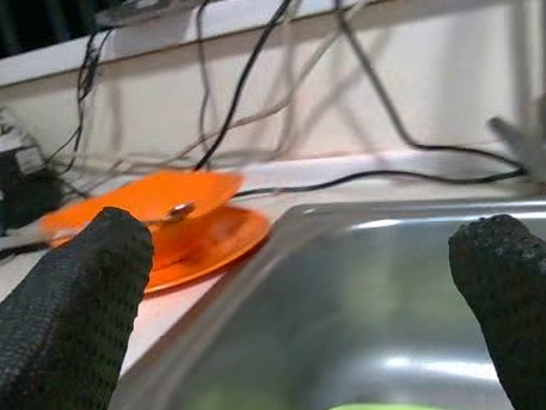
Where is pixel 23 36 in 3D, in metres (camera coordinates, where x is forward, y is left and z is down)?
(0.765, 0.404, -0.272)

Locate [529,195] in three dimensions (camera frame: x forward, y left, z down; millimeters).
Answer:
(444, -240, -9)

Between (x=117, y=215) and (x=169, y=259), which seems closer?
(x=117, y=215)

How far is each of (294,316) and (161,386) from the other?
177mm

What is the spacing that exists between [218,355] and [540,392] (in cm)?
29.8

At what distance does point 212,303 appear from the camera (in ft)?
1.257

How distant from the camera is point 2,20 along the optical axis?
757mm

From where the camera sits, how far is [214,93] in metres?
0.626

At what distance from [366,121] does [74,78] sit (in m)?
0.455

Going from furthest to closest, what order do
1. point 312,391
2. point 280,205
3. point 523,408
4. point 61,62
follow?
point 61,62 → point 280,205 → point 312,391 → point 523,408

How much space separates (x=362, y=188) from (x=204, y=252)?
20.5 centimetres

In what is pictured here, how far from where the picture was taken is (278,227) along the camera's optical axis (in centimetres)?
50.2

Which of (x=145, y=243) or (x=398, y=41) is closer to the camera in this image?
(x=145, y=243)

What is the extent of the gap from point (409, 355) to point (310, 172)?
24.1 cm

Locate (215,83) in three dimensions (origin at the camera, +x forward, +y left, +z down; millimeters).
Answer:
(620, 75, -159)

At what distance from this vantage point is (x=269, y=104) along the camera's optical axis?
1.964 feet

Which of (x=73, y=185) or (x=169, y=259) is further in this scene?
(x=73, y=185)

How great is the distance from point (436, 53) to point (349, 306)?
0.281 metres

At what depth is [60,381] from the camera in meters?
0.063

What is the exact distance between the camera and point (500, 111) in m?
0.499

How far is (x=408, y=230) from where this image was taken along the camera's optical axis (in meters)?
0.466

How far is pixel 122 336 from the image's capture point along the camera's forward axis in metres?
0.084

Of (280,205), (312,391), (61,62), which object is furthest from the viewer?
(61,62)
